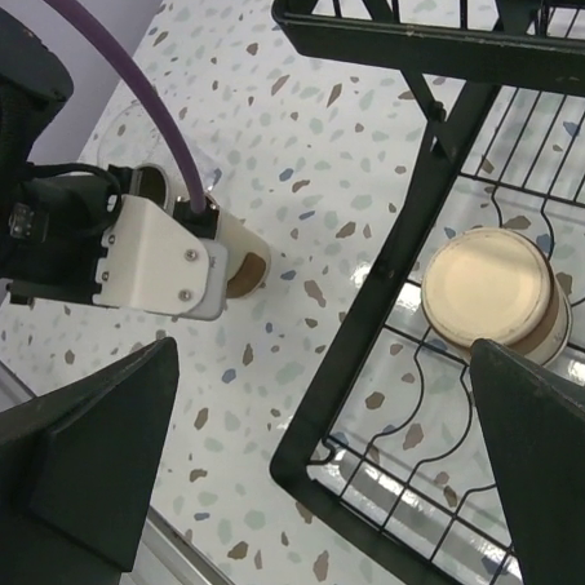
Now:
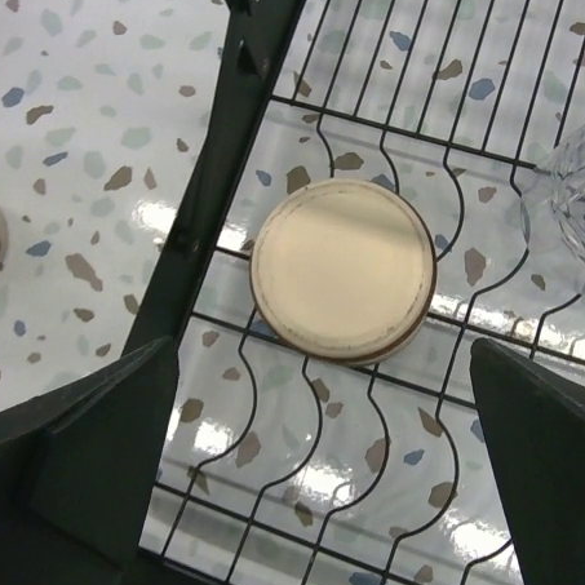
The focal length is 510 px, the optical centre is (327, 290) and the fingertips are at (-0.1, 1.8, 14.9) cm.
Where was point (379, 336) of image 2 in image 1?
[501, 334]
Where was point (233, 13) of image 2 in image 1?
[429, 121]
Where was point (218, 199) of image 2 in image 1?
[412, 244]
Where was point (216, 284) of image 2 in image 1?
[405, 309]
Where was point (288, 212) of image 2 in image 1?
[450, 248]
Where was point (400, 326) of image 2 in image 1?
[519, 329]
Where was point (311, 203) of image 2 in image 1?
[466, 243]
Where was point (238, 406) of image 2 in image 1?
[408, 401]
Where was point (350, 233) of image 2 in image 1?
[490, 264]
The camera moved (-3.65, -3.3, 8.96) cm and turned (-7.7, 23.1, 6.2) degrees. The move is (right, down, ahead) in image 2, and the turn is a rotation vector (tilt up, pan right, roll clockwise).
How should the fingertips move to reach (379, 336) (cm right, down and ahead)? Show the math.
In image 1: (501, 334)
Lens distortion: small
With the camera's turn undone = (501, 334) rotated by (7.7, -23.1, -6.2) degrees = (289, 257)
Shift in x = 289 - 379 = -90 px
Pixels from centre = 289 - 327 = -38 px
Depth = (focal length × move right - pixels from centre × move ahead) / shift = (510 × (-3.65) - (-38) × 8.96) / (-90) = (-1861.5 - (-340.48)) / (-90) = -1521.02 / (-90) = 16.9 cm
Right of the camera = (x - centre x) × depth / focal length = (379 - 327) × 16.9 / 510 = 1.7 cm
Down from the camera = (y - centre y) × depth / focal length = (336 - 290) × 16.9 / 510 = 1.5 cm
From the fingertips = (right, down, depth) - fingertips = (1.7, 1.5, 16.9) - (-0.1, 1.8, 14.9) = (1.8, -0.3, 2.0) cm
Would closing now pinch that exact spot? maybe
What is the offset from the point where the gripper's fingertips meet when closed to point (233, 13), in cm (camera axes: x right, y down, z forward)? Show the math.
In image 1: (429, 121)
Lens distortion: small, but the shift is too small to rely on once the turn is undone
Depth by eye ≈ 19.7 cm
Right of the camera = (x - centre x) × depth / focal length = (233 - 327) × 19.7 / 510 = -3.6 cm
Down from the camera = (y - centre y) × depth / focal length = (13 - 290) × 19.7 / 510 = -10.7 cm
From the fingertips = (right, down, depth) - fingertips = (-3.6, -10.7, 19.7) - (-0.1, 1.8, 14.9) = (-3.5, -12.5, 4.8) cm
Would closing now pinch that exact spot? no
